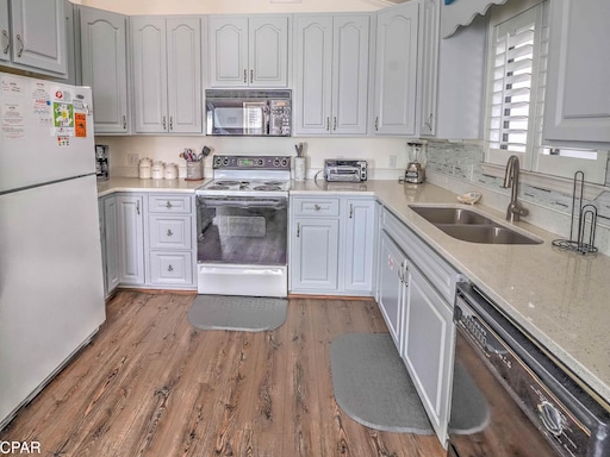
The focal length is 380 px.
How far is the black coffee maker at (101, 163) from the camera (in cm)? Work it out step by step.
Endpoints: (101, 144), (103, 178)
Actual span: about 31.6 cm
Span in the image = sqrt((103 - 101)^2 + (178 - 144)^2) = 34 px
Depth = focal length * actual span / span in the image = 380 * 31.6 / 34 = 353.2 cm
